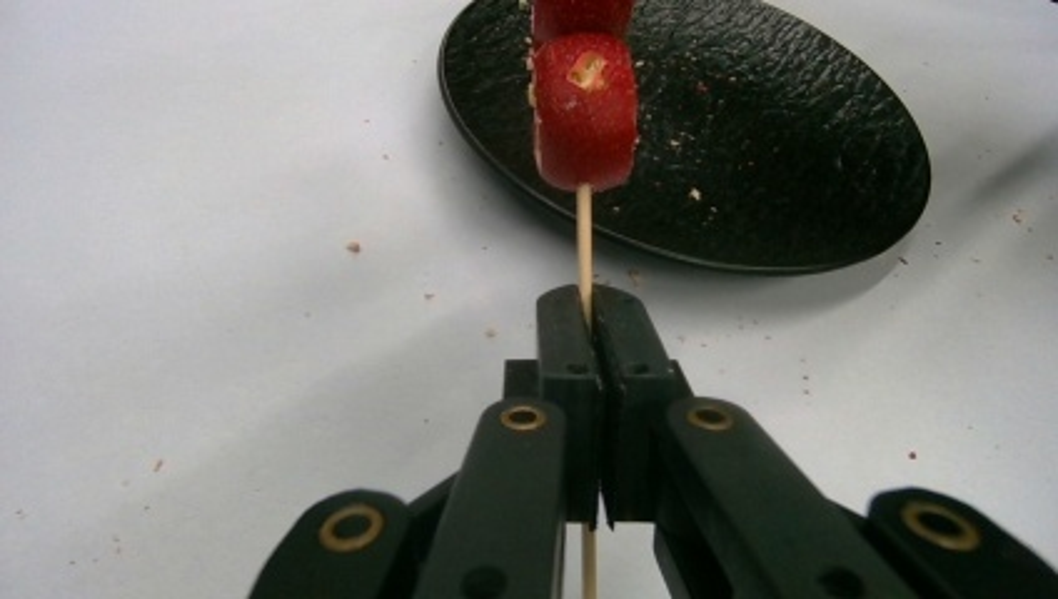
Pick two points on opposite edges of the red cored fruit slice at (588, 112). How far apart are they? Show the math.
Real size ≈ 1.6 cm
Endpoints: (535, 112), (637, 112)
Size in the image = 637 - 535 = 102 px
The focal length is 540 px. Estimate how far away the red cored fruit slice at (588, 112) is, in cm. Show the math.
Depth = focal length × real size / size in the image = 540 × 1.6 / 102 = 8.5 cm
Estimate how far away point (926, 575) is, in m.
0.05
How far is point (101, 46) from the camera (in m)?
0.23
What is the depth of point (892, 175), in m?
0.22
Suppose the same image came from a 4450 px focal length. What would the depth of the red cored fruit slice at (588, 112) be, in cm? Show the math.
Depth = focal length × real size / size in the image = 4450 × 1.6 / 102 = 69.8 cm
